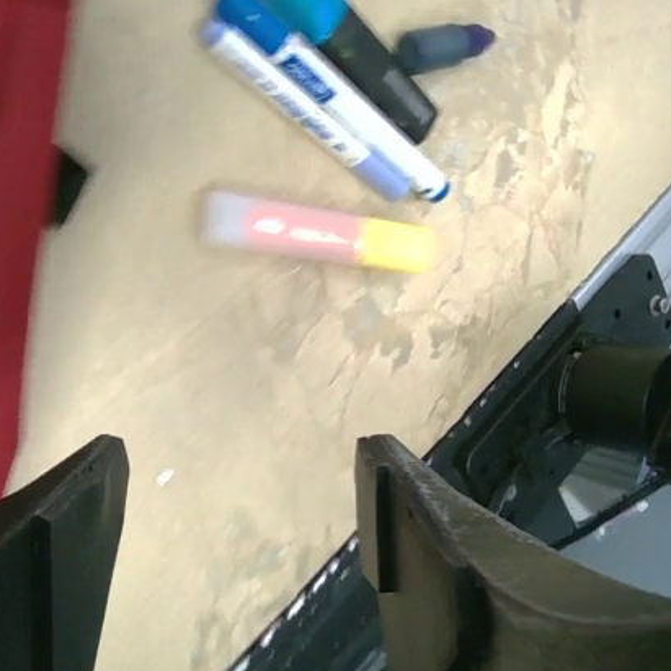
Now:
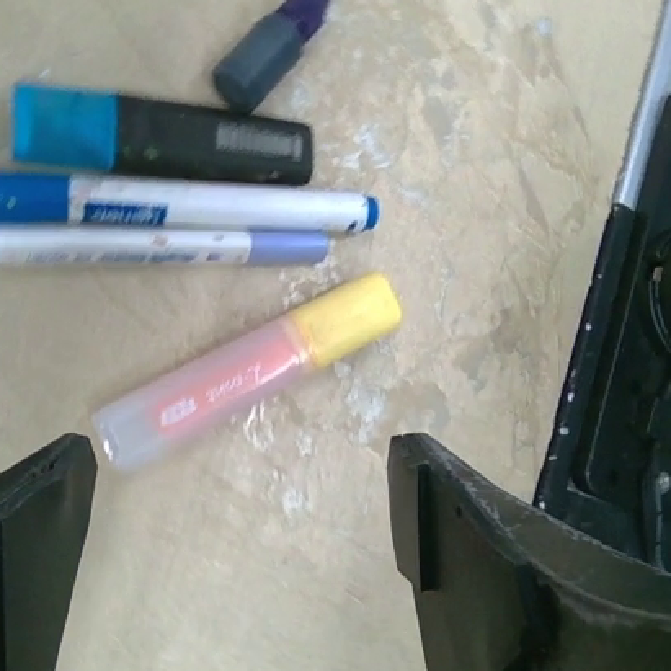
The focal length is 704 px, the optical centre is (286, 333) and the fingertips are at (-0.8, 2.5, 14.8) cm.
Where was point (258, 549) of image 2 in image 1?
[249, 361]
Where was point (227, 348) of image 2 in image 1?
[315, 210]
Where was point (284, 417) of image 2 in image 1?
[314, 286]
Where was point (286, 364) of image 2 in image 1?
[349, 241]
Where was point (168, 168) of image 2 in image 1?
[349, 71]
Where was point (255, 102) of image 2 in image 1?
[416, 71]
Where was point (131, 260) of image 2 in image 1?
[291, 111]
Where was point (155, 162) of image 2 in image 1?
[344, 60]
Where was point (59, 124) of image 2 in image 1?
out of view
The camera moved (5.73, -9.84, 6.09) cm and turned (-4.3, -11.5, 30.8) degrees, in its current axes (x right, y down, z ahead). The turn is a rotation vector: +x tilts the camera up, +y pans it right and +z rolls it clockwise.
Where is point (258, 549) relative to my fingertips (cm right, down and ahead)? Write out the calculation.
Match in image 1: (249, 361)
Lens distortion: small
With the camera's turn undone = (249, 361) rotated by (4.3, 11.5, -30.8) degrees = (390, 288)
Disparity in y = 288 - 549 = -261 px
Pixels from centre = 288 - 333 = -45 px
Depth = (focal length · move down - pixels from centre · move ahead) / disparity = (704 · (-9.84) - (-45) · 6.09) / (-261) = (-6927.36 - (-274.05)) / (-261) = -6653.31 / (-261) = 25.5 cm
Right of the camera = (x - centre x) · depth / focal length = (258 - 286) · 25.5 / 704 = -1.0 cm
Down from the camera = (y - centre y) · depth / focal length = (549 - 333) · 25.5 / 704 = 7.8 cm
Offset = (right, down, depth) - fingertips = (-1.0, 7.8, 25.5) - (-0.8, 2.5, 14.8) = (-0.2, 5.3, 10.7) cm
Would the fingertips close on that exact spot? no
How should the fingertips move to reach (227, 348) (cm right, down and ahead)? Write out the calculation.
Match in image 1: (315, 210)
Lens distortion: small
With the camera's turn undone = (315, 210) rotated by (4.3, 11.5, -30.8) degrees = (370, 119)
Disparity in y = 119 - 348 = -229 px
Pixels from centre = 119 - 333 = -214 px
Depth = (focal length · move down - pixels from centre · move ahead) / disparity = (704 · (-9.84) - (-214) · 6.09) / (-229) = (-6927.36 - (-1303.26)) / (-229) = -5624.1 / (-229) = 24.6 cm
Right of the camera = (x - centre x) · depth / focal length = (227 - 286) · 24.6 / 704 = -2.1 cm
Down from the camera = (y - centre y) · depth / focal length = (348 - 333) · 24.6 / 704 = 0.5 cm
Offset = (right, down, depth) - fingertips = (-2.1, 0.5, 24.6) - (-0.8, 2.5, 14.8) = (-1.3, -2.0, 9.8) cm
Would the fingertips close on that exact spot? no
